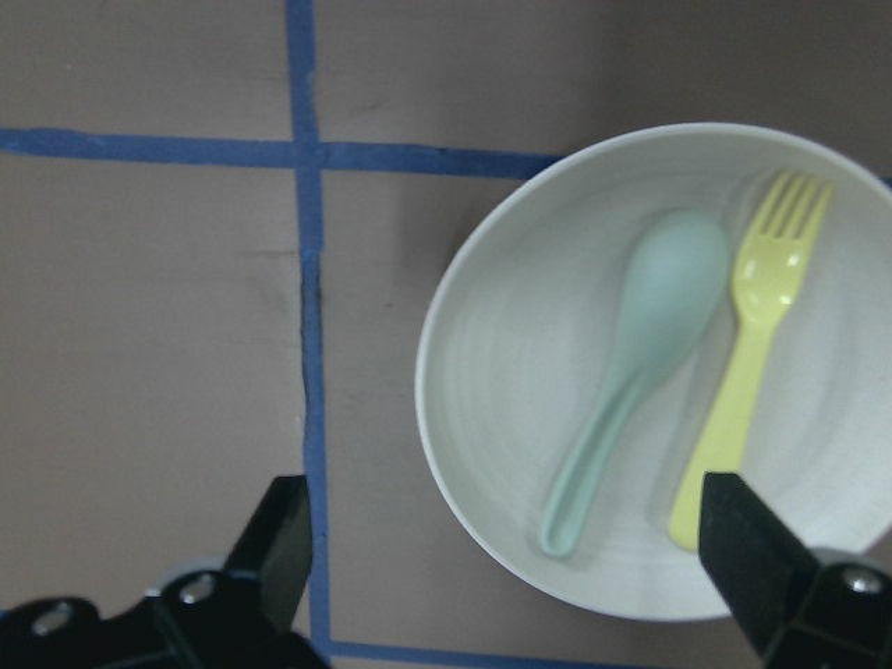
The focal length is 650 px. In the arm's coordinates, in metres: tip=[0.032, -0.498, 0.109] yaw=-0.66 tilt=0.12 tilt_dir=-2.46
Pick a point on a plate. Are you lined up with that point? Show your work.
Plate: at (521, 314)
Spot straight below the gripper: (498, 339)
Error right in the image ≈ 0.009 m
Error up in the image ≈ 0.011 m
Image right, in the arm's axes = (cos(yaw), sin(yaw)) = (cos(-0.66), sin(-0.66)) = (0.790, -0.613)
Image up, in the arm's axes = (-sin(yaw), cos(yaw)) = (0.613, 0.790)
Move = error right × image right + error up × image up = 0.009 × (0.790, -0.613) + 0.011 × (0.613, 0.790) = (0.014, 0.003) m
New position = tip + move = (0.032, -0.498) + (0.014, 0.003) = (0.046, -0.495) m
Length of the move = √(0.014² + 0.003²) = 0.014 m
Lined up (within 0.02 m)? 0.014 < 0.02, so yes
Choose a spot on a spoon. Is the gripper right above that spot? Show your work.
Spoon: at (679, 264)
Spot straight below the gripper: (498, 339)
Error right in the image ≈ 0.069 m
Error up in the image ≈ 0.031 m
Image right, in the arm's axes = (cos(yaw), sin(yaw)) = (cos(-0.66), sin(-0.66)) = (0.790, -0.613)
Image up, in the arm's axes = (-sin(yaw), cos(yaw)) = (0.613, 0.790)
Move = error right × image right + error up × image up = 0.069 × (0.790, -0.613) + 0.031 × (0.613, 0.790) = (0.074, -0.018) m
New position = tip + move = (0.032, -0.498) + (0.074, -0.018) = (0.106, -0.516) m
Length of the move = √(0.074² + (-0.018)²) = 0.076 m
Lined up (within 0.02 m)? 0.076 ≥ 0.02, so no
